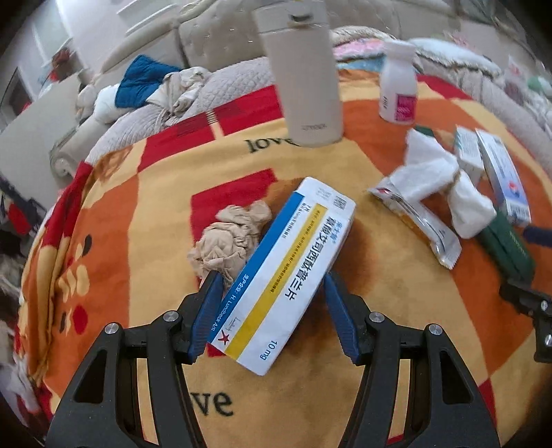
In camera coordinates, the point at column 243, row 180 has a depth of 19.9 cm.
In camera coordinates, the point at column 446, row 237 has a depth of 11.2 cm.
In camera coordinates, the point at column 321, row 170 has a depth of 18.5 cm.
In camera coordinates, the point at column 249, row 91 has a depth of 71.3 cm.
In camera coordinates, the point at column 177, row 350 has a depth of 6.2 cm.
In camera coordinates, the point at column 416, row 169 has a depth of 11.9 cm.
